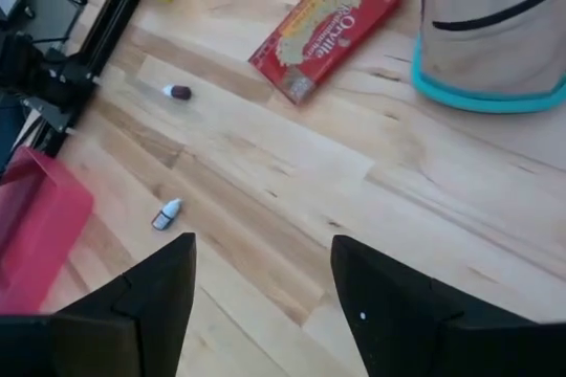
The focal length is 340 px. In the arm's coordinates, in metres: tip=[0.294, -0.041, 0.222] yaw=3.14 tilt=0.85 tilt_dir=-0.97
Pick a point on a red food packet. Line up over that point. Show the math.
Red food packet: at (327, 26)
Where the gripper would land: (394, 280)
Gap right in the image ~ -0.029 m
Gap up in the image ~ 0.273 m
Image right, in the arm's axes = (cos(yaw), sin(yaw)) = (cos(3.14), sin(3.14)) = (-1.000, 0.002)
Image up, in the arm's axes = (-sin(yaw), cos(yaw)) = (-0.002, -1.000)
Move = gap right * image right + gap up * image up = -0.029 * (-1.000, 0.002) + 0.273 * (-0.002, -1.000) = (0.028, -0.273) m
Target = tip + move = (0.294, -0.041) + (0.028, -0.273) = (0.322, -0.314) m
Distance to move = sqrt(0.028**2 + (-0.273)**2) = 0.274 m
Lined up before the move (within 0.02 m)? 0.274 >= 0.02, so no
